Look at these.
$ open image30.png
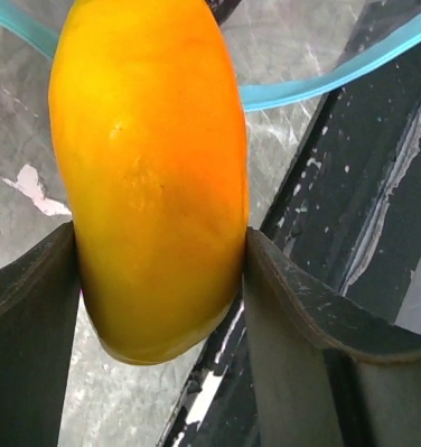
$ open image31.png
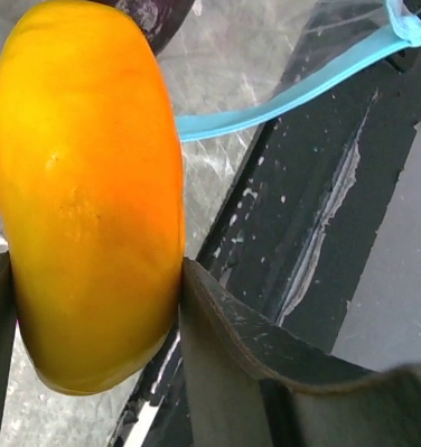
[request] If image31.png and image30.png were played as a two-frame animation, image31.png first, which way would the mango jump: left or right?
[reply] right
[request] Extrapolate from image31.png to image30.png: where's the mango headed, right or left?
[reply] right
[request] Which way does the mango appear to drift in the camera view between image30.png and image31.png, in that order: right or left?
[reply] left
